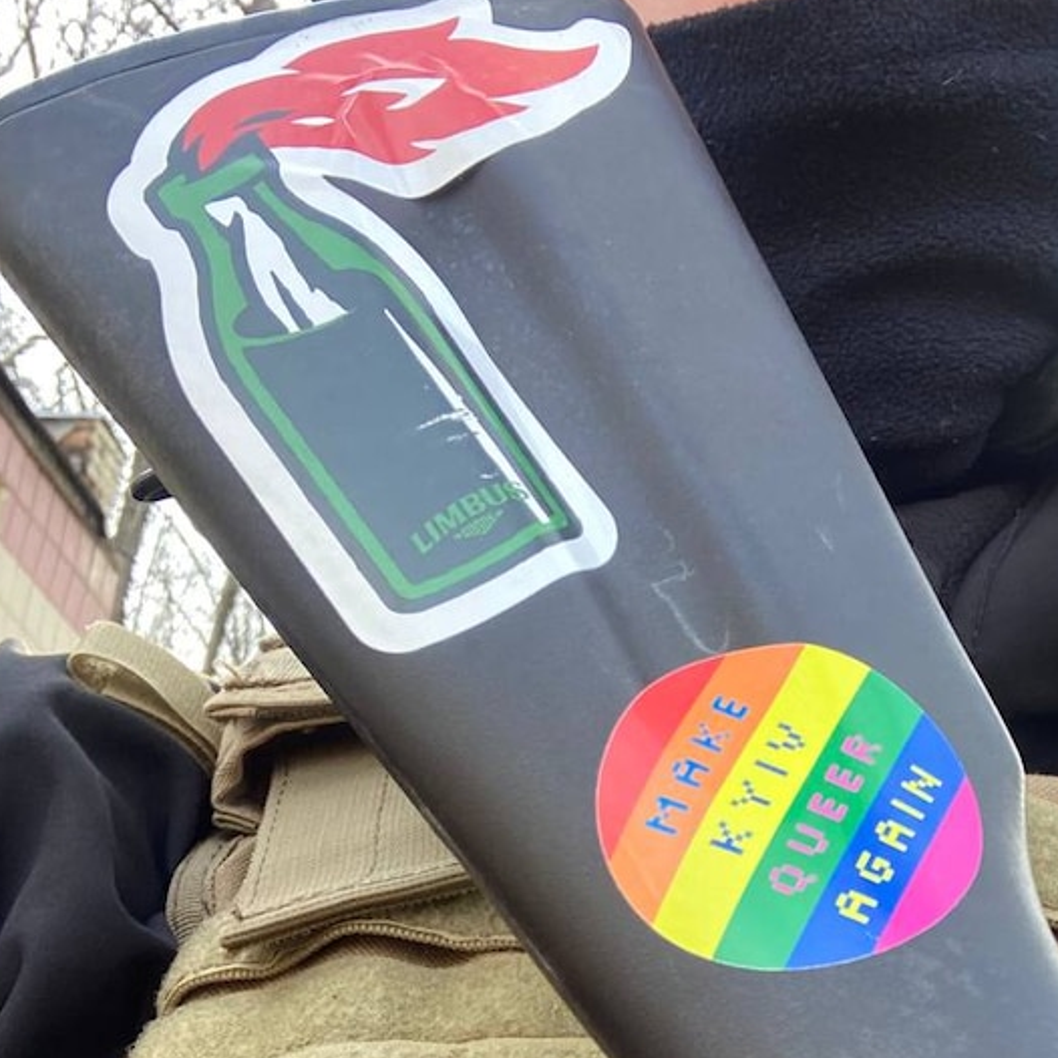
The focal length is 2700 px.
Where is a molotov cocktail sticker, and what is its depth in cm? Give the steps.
Location: (369, 304)
Edges: (320, 27), (423, 642)
Size in the image = √((423 − 320)² + (642 − 27)²) = 624 px
Physical size ≈ 11.4 cm
Depth = focal length × physical size ÷ size in the image = 2700 × 11.4 ÷ 624 = 49.3 cm
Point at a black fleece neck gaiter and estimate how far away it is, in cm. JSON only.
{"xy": [972, 290], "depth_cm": 62.5}
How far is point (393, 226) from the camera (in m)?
0.50
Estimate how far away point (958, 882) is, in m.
0.47
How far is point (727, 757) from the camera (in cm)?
46.6
